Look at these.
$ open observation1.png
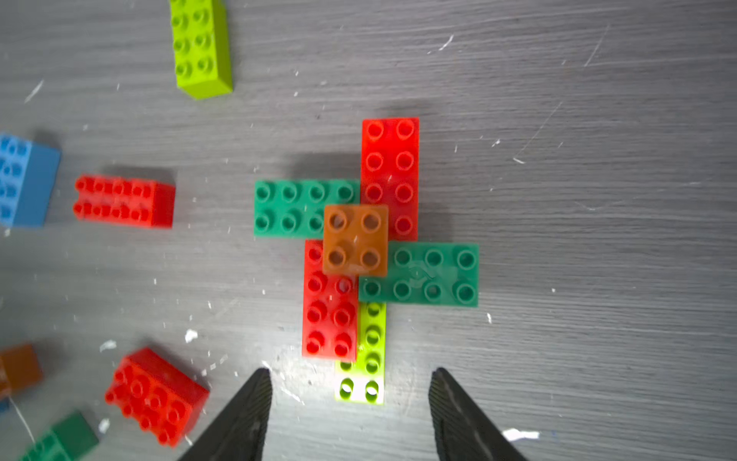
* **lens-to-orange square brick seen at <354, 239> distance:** 12.4 cm
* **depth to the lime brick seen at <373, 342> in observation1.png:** 15.7 cm
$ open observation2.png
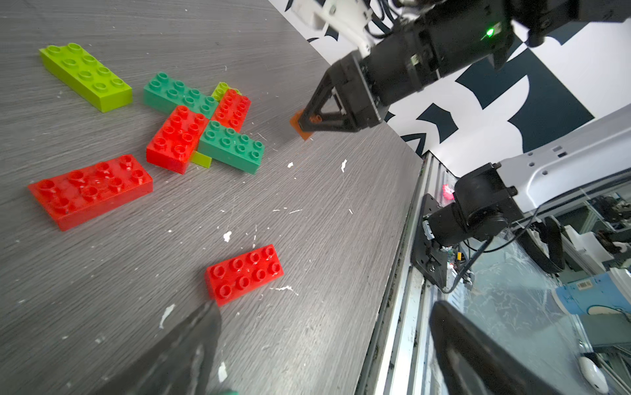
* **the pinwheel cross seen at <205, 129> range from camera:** 23.8 cm
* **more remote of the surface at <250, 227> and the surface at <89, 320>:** the surface at <250, 227>
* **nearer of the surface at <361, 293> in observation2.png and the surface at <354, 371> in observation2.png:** the surface at <354, 371> in observation2.png
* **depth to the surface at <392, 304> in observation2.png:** 30.0 cm
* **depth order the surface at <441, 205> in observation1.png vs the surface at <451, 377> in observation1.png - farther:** the surface at <441, 205> in observation1.png
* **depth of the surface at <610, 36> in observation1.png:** 16.0 cm
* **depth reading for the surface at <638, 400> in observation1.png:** 15.4 cm
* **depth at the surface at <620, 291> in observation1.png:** 15.6 cm
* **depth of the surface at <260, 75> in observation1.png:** 19.5 cm
